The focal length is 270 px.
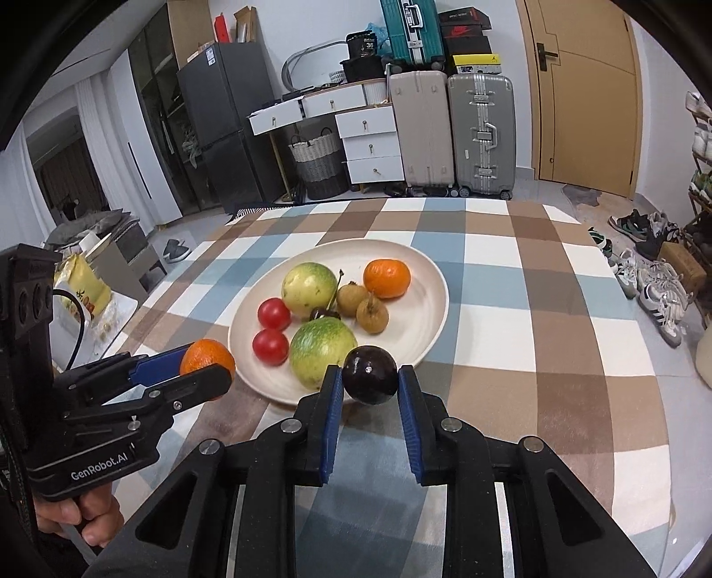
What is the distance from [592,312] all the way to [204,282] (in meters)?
0.492

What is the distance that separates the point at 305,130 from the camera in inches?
69.99

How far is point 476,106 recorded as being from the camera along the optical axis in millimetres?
1017

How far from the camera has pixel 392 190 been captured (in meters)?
1.583

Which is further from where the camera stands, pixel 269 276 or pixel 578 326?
pixel 269 276

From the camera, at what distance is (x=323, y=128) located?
5.842ft

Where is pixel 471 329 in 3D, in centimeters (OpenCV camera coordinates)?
(8.5, 1.7, 21.5)

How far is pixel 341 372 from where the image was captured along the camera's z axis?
0.122 meters

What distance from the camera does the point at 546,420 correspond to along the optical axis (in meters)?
0.145

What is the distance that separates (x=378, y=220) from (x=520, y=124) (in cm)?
178.8

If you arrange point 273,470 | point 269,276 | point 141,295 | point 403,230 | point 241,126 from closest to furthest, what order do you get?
point 273,470 → point 269,276 → point 403,230 → point 141,295 → point 241,126

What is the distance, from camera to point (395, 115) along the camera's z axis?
121.4 cm

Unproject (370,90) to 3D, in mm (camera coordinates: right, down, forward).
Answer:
(8, -1204, 1161)

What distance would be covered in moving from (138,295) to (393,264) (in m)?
1.419

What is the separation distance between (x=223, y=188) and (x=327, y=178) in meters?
0.972

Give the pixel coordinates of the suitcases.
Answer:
(481, 132)

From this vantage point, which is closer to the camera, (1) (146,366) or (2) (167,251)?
(1) (146,366)

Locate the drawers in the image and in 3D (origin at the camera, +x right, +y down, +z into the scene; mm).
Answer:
(369, 146), at (1, -947, 1401)

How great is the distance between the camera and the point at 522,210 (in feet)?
1.132
